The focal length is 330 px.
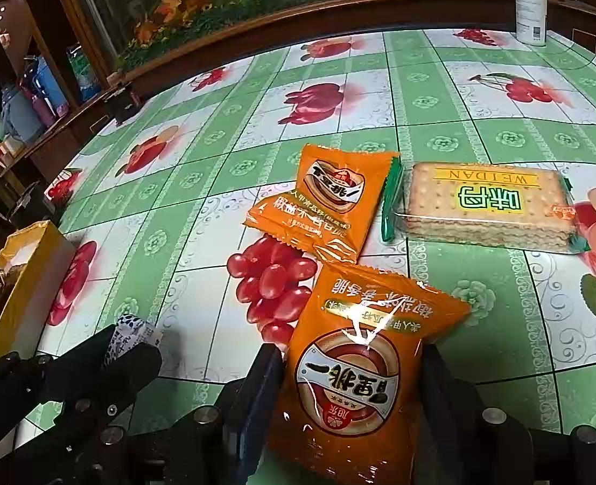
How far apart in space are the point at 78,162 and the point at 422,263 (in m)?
0.560

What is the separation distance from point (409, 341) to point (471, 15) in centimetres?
122.2

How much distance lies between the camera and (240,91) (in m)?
0.393

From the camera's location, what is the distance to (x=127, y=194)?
306 mm

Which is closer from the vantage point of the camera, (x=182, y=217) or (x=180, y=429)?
(x=180, y=429)

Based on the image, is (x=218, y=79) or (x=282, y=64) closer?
(x=282, y=64)

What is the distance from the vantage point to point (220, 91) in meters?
0.422

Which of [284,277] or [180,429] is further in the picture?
[284,277]

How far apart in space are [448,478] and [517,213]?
0.396 ft

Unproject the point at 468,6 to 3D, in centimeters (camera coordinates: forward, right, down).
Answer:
(80.6, 53.7, -83.2)

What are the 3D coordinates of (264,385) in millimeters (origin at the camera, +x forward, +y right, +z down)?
(95, -11, 44)

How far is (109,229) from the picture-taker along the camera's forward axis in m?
0.275

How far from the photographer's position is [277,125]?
29.3 cm

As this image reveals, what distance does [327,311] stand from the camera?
129 millimetres

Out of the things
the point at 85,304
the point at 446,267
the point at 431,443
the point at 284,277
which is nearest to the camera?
the point at 431,443

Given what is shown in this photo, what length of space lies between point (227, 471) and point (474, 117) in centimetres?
26.9

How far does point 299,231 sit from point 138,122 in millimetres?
450

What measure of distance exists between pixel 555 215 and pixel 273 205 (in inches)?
5.73

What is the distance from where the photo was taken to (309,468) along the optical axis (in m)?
0.101

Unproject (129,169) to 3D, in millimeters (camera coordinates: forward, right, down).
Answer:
(351, -202, -88)

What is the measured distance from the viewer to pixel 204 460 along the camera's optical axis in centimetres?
6.2

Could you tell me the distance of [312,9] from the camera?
917 mm

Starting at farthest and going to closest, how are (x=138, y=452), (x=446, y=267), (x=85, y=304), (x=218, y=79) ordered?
1. (x=218, y=79)
2. (x=85, y=304)
3. (x=446, y=267)
4. (x=138, y=452)
